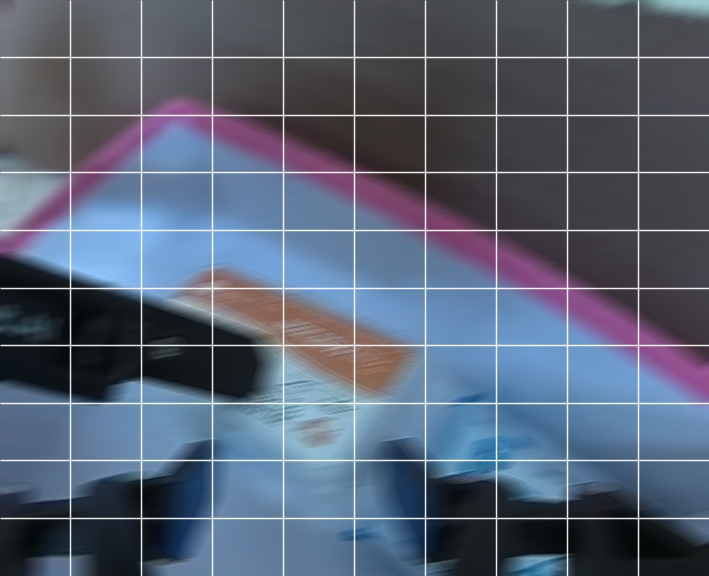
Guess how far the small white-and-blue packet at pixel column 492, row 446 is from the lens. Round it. ~23 cm
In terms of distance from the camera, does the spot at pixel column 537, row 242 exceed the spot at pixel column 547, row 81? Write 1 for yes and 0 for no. 1
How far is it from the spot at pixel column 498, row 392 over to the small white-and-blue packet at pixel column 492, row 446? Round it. ~2 cm
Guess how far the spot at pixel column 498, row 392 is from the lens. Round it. ~23 cm
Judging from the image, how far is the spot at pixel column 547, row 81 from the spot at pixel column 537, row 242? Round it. ~6 cm
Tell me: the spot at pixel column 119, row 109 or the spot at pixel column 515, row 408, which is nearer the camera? The spot at pixel column 515, row 408
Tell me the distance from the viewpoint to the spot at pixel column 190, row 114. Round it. ~24 cm
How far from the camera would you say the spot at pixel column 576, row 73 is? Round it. ~17 cm
